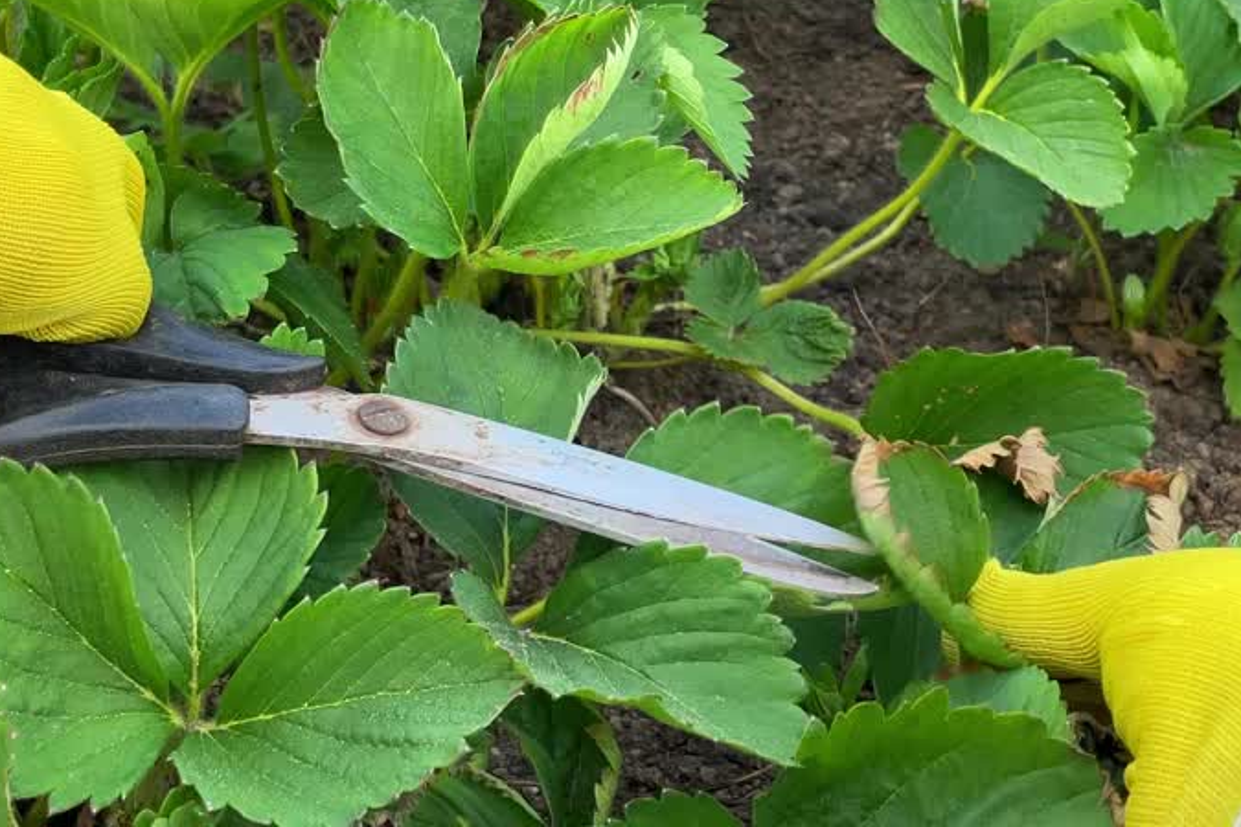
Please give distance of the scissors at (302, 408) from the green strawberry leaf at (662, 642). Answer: That's roughly 8 cm.
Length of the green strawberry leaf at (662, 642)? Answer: Estimated 6 cm.
